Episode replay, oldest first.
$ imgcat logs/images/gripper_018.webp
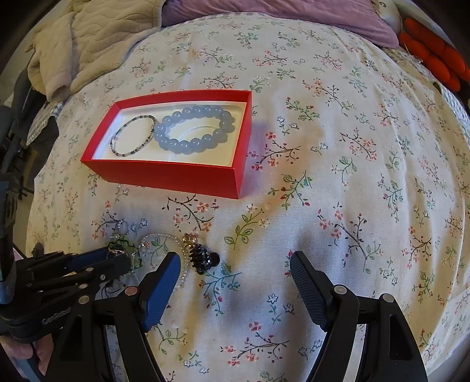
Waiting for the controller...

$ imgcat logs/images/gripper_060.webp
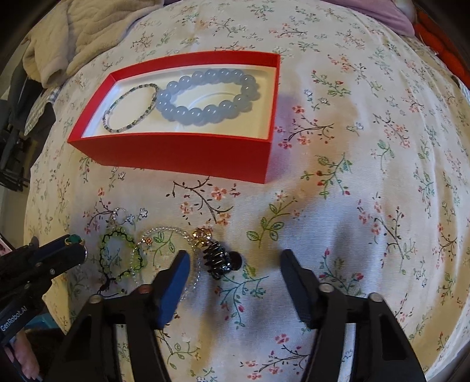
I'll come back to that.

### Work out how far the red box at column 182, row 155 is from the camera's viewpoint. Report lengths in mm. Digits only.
111

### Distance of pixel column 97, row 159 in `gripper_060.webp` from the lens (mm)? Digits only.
138

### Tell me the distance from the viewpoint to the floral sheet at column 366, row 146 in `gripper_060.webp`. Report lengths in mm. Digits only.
124

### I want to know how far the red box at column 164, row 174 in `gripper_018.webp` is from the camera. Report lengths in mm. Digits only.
145

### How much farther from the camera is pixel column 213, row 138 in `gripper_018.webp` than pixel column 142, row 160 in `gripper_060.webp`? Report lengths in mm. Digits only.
23

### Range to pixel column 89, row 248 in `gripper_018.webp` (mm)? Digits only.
170

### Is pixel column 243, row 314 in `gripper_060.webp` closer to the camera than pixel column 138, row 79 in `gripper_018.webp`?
yep

